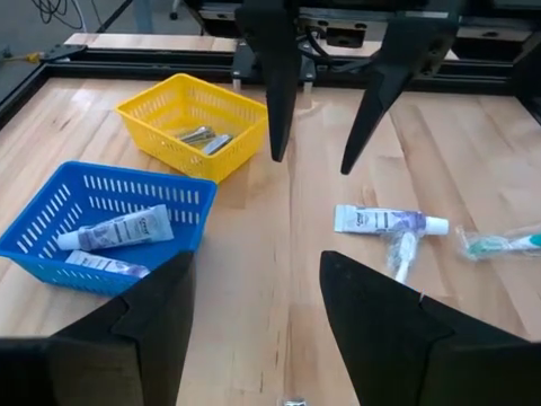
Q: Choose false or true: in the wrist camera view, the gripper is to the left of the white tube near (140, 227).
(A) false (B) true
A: A
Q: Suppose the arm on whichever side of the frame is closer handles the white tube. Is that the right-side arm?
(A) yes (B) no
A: B
